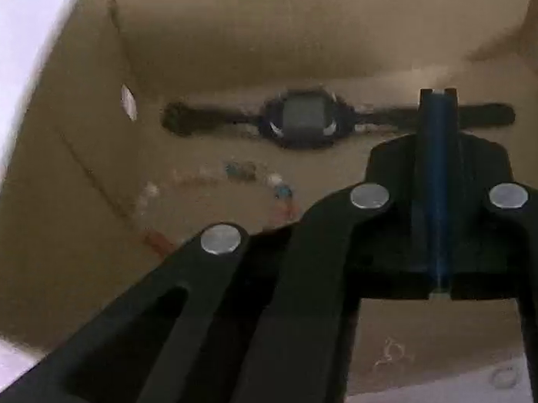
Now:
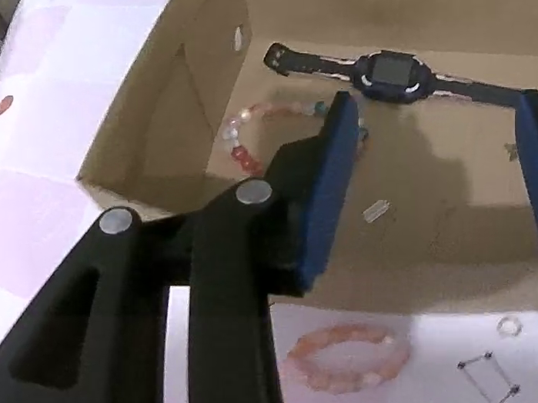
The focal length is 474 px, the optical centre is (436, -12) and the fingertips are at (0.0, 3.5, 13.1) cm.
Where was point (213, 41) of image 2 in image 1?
[98, 113]
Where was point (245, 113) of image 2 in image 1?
[152, 188]
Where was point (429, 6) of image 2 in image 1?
[334, 30]
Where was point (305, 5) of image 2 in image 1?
[195, 53]
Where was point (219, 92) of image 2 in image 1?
[119, 170]
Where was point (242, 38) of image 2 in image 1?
[134, 102]
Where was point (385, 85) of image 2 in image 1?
[299, 130]
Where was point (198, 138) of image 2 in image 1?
[103, 228]
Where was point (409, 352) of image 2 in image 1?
out of view
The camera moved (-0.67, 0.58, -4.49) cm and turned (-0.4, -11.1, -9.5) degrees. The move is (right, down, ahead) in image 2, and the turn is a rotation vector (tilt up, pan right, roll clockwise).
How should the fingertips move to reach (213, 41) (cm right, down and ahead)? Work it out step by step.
Same point in image 1: (98, 113)
Lens distortion: too large to triangulate
Estimated depth ≈ 28.3 cm
Right of the camera ≈ -14.5 cm
Down from the camera ≈ 3.5 cm
Offset = (right, down, depth) - fingertips = (-14.5, 3.5, 28.3) - (0.0, 3.5, 13.1) = (-14.5, 0.0, 15.2) cm
Between the fingers? no
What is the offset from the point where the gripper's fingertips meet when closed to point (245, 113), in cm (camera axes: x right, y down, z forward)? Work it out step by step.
Same point in image 1: (152, 188)
Lens distortion: too large to triangulate
Estimated depth ≈ 29.9 cm
Right of the camera ≈ -13.1 cm
Down from the camera ≈ 8.6 cm
Offset = (right, down, depth) - fingertips = (-13.1, 8.6, 29.9) - (0.0, 3.5, 13.1) = (-13.1, 5.1, 16.8) cm
Between the fingers? no
